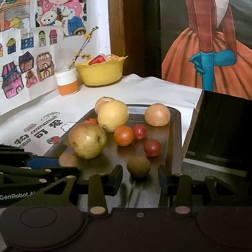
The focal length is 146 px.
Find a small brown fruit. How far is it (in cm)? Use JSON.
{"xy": [139, 166], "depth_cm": 16.0}
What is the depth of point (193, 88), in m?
0.478
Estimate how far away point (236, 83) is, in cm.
63.3
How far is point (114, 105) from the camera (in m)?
0.245
